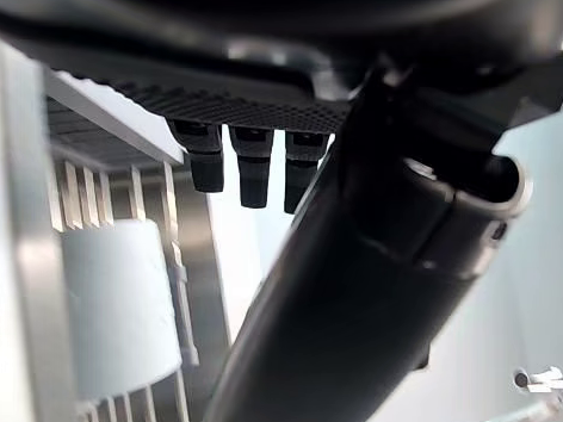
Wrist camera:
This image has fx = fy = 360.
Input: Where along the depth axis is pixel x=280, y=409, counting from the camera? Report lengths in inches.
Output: 2.9 in.
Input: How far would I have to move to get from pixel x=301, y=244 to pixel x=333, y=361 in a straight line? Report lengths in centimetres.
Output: 2.4 cm.
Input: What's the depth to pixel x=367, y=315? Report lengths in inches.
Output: 2.5 in.
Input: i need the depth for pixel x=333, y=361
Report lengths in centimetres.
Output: 6.7 cm.
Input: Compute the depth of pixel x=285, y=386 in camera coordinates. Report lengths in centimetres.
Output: 7.1 cm.
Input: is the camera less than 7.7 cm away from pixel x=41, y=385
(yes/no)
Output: No.
